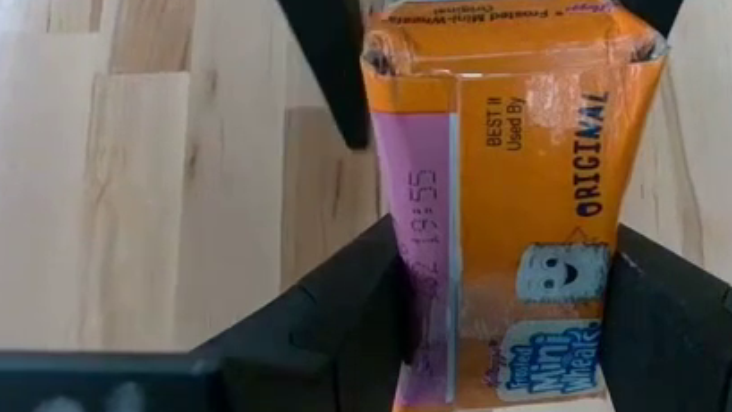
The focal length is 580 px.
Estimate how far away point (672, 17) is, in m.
0.09
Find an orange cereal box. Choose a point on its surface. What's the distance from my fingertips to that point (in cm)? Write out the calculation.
Where the fingertips would meet: pixel (503, 241), depth: about 11.0 cm
Orange cereal box: pixel (514, 63), depth: about 7.7 cm
Ahead = object depth - fingertip depth = 7.7 - 11.0 = -3.3 cm
Right of the fingertips: about -0.2 cm
Down from the fingertips: about -2.9 cm
Total distance = sqrt(ahead^2 + right^2 + down^2) = sqrt((-3.3)^2 + (-0.2)^2 + (-2.9)^2) = 4.4 cm
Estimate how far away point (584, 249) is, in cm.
8.5
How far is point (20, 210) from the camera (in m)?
0.25
